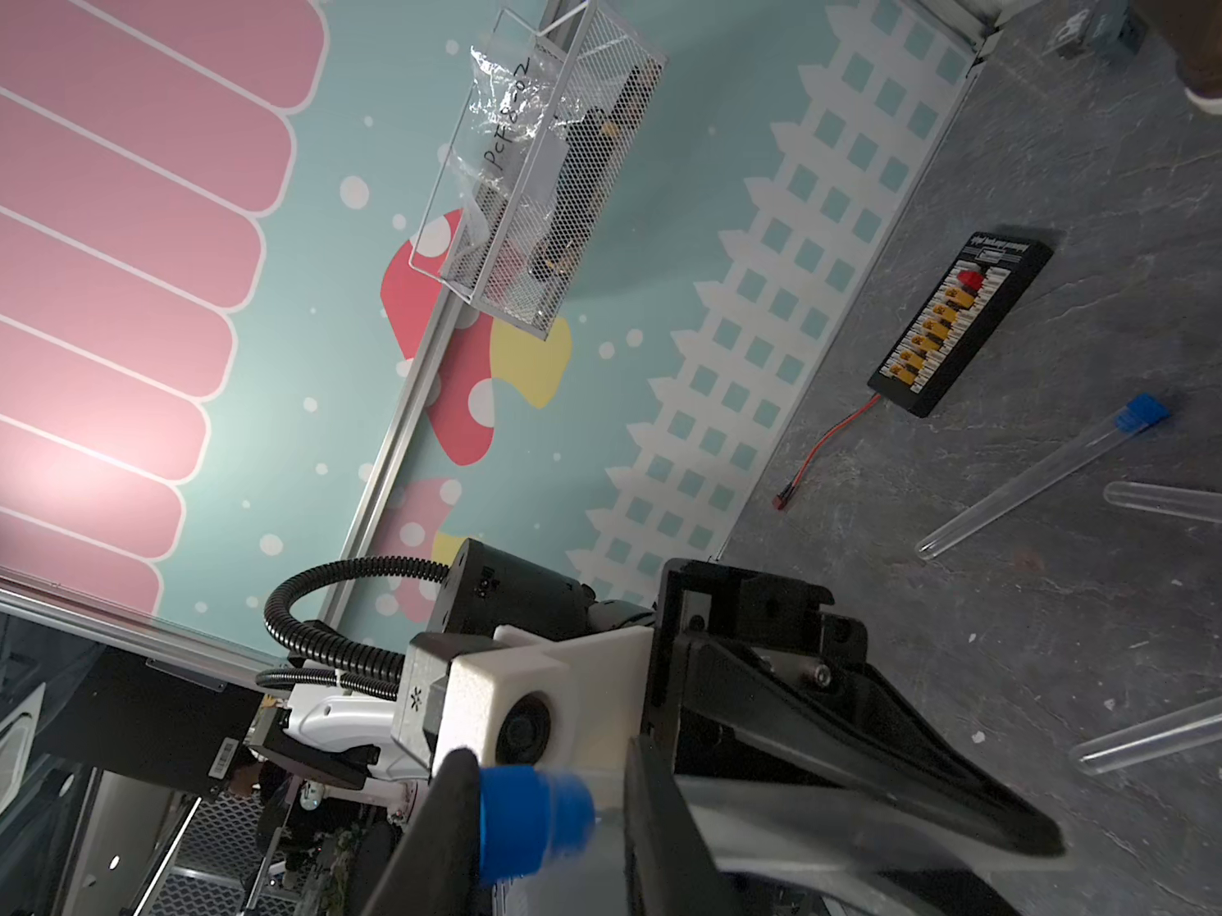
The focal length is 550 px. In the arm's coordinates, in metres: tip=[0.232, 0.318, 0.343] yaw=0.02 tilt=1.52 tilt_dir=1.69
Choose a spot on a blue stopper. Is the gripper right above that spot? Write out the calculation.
Blue stopper: at (540, 814)
Where the gripper would land: (915, 898)
Error right in the picture ≈ 0.007 m (measured parallel to the ground, though from here the point appears left of the landing spot)
Error up in the picture ≈ -0.008 m (measured parallel to the ground, though from here the point appears above the landing spot)
Picture right, in the arm's axes = (cos(yaw), sin(yaw)) = (cos(0.02), sin(0.02)) = (1.000, 0.020)
Picture up, in the arm's axes = (-sin(yaw), cos(yaw)) = (-0.020, 1.000)
Move = error right × picture right + error up × picture up = 0.007 × (1.000, 0.020) + (-0.008) × (-0.020, 1.000) = (0.007, -0.008) m
Goal = tip + move = (0.232, 0.318) + (0.007, -0.008) = (0.239, 0.310) m
Length of the move = √(0.007² + (-0.008)²) = 0.011 m
Lined up (within 0.02 m)? 0.011 < 0.02, so yes
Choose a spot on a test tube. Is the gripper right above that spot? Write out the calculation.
Test tube: at (1142, 415)
Where the gripper would land: (915, 898)
Error right in the picture ≈ 0.103 m
Error up in the picture ≈ 0.238 m
Picture right, in the arm's axes = (cos(yaw), sin(yaw)) = (cos(0.02), sin(0.02)) = (1.000, 0.020)
Picture up, in the arm's axes = (-sin(yaw), cos(yaw)) = (-0.020, 1.000)
Move = error right × picture right + error up × picture up = 0.103 × (1.000, 0.020) + 0.238 × (-0.020, 1.000) = (0.098, 0.240) m
Goal = tip + move = (0.232, 0.318) + (0.098, 0.240) = (0.330, 0.558) m
Length of the move = √(0.098² + 0.240²) = 0.259 m
Lined up (within 0.02 m)? 0.259 ≥ 0.02, so no
